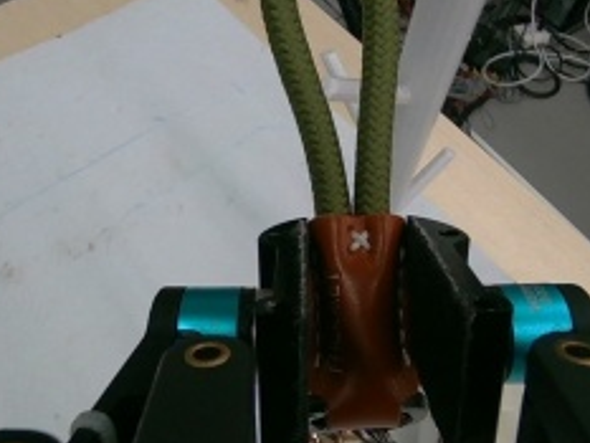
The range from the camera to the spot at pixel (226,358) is 2.7 inches.
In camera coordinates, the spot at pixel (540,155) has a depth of 49.0 inches.
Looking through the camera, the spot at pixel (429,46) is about 7.1 inches away.
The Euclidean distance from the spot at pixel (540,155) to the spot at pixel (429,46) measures 46.6 inches.
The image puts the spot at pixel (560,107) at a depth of 51.8 inches.
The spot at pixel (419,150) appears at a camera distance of 8.7 inches.
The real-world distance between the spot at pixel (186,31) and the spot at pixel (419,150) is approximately 12.7 inches.
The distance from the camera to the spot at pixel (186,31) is 18.8 inches.
